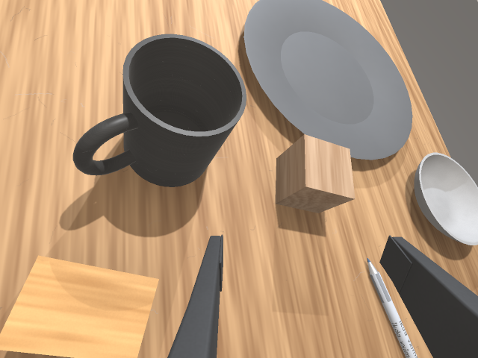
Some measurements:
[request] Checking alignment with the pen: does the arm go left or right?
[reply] Right.
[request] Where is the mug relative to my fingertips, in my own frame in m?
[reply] 0.079 metres to the left, 0.036 metres up, 0.144 metres forward.
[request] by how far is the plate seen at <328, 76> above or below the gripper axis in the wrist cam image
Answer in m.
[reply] 0.037 metres up.
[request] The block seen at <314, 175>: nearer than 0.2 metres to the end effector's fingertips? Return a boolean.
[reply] True
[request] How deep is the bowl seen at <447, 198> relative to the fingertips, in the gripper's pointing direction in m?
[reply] Roughly 0.212 metres.
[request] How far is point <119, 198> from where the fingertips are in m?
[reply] Roughly 0.149 metres.
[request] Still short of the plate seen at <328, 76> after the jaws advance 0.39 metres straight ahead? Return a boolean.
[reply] False
